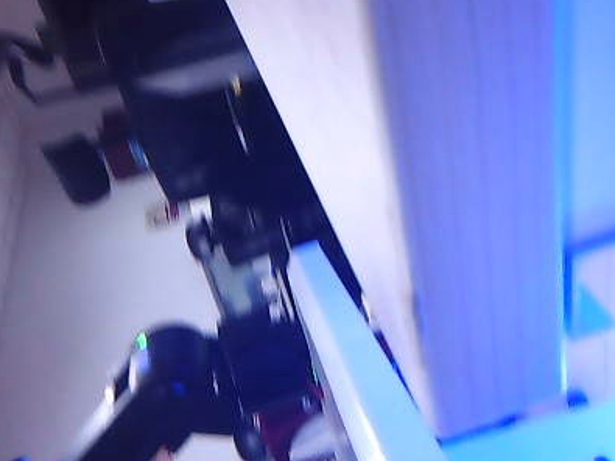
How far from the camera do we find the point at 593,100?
0.09m

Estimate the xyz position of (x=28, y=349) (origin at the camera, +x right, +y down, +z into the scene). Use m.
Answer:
(-1.877, 0.799, 5.097)

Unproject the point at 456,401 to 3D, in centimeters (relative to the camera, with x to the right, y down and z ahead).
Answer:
(2.4, 2.8, 11.5)

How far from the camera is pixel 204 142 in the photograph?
7.299ft

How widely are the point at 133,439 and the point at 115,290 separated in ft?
16.55

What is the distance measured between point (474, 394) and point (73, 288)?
5707 mm

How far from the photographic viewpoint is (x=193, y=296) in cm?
519.5

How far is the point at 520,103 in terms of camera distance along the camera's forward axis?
0.288 ft

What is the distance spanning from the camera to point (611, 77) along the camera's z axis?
0.09 meters

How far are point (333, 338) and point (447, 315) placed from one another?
295 mm

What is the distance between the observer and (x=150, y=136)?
223.9 centimetres

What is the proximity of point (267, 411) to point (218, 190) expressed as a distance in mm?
1814

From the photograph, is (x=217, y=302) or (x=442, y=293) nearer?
(x=442, y=293)

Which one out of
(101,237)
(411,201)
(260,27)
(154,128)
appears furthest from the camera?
(101,237)

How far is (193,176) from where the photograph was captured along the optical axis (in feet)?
7.57

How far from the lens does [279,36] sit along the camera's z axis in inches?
6.36

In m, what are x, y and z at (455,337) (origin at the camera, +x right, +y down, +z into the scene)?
(0.022, 0.016, 0.107)

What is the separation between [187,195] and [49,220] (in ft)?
14.30

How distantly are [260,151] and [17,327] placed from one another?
3.74 meters

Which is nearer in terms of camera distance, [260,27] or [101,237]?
[260,27]

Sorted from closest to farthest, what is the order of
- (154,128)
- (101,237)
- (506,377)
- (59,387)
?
(506,377) → (154,128) → (59,387) → (101,237)

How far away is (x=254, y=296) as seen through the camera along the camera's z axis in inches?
193.28

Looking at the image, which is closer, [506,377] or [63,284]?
[506,377]
